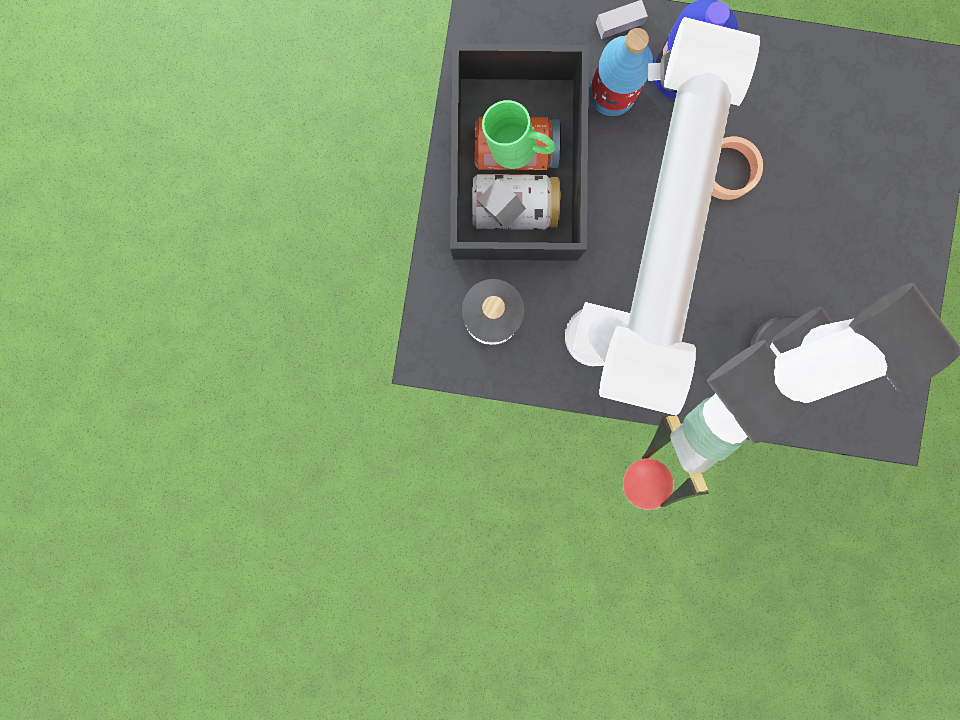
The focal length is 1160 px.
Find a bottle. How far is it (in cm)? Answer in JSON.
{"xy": [492, 311], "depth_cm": 154.8}
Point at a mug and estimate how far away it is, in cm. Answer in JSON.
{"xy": [509, 129], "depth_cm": 177.2}
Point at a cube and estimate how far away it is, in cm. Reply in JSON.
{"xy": [501, 203], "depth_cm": 171.7}
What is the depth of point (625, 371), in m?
1.13
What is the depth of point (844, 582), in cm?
254.1
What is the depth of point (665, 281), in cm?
114.7
